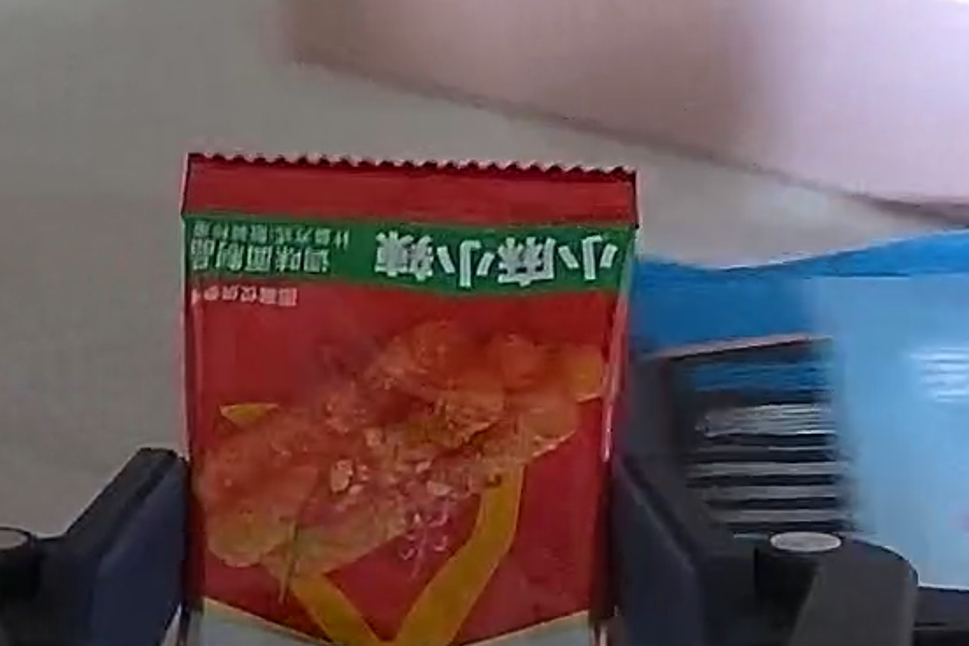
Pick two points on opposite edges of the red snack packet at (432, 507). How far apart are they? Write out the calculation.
True span ≈ 4.0 cm
Edge pixels: (193, 498), (604, 514)
Span in the image = sqrt((604 - 193)^2 + (514 - 498)^2) = 411 px
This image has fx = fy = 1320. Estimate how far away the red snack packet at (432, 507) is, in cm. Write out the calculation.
Depth = focal length * true span / span in the image = 1320 * 4.0 / 411 = 12.8 cm
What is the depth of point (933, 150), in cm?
22.1
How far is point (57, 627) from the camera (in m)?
0.090
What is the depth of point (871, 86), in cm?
21.8
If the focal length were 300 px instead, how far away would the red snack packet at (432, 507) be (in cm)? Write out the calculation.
Depth = focal length * true span / span in the image = 300 * 4.0 / 411 = 2.9 cm
